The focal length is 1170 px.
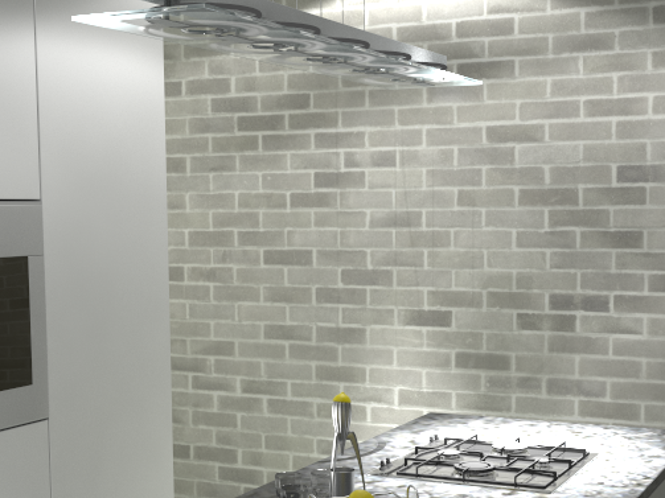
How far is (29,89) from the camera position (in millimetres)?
3684

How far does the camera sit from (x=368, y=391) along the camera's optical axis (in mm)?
5235

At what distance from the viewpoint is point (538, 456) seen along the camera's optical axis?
3.26 metres

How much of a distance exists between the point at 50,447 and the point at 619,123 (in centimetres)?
253

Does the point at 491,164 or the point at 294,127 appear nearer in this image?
the point at 491,164

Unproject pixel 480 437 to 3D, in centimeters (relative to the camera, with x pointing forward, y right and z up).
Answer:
(357, 45, -58)

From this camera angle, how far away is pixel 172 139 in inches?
222

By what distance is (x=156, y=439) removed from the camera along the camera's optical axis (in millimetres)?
4293

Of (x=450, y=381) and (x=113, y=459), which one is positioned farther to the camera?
(x=450, y=381)

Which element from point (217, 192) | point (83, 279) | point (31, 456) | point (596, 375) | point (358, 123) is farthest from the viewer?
point (217, 192)

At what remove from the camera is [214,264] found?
5570mm

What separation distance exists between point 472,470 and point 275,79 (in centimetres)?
282

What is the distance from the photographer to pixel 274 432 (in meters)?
5.46

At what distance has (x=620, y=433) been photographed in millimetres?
3610

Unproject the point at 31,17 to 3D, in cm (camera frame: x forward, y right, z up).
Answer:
(369, -93, 71)

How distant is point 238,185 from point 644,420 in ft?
6.96

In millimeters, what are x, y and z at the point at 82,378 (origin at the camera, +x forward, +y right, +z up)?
(3908, -836, -434)

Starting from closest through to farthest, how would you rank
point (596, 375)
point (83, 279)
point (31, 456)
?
point (31, 456) → point (83, 279) → point (596, 375)

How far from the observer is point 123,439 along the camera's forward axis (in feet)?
13.5

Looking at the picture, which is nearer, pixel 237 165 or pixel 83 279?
pixel 83 279

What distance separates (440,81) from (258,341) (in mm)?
2429

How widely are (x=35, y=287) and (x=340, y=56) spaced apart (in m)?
1.45

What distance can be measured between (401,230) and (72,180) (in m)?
1.72
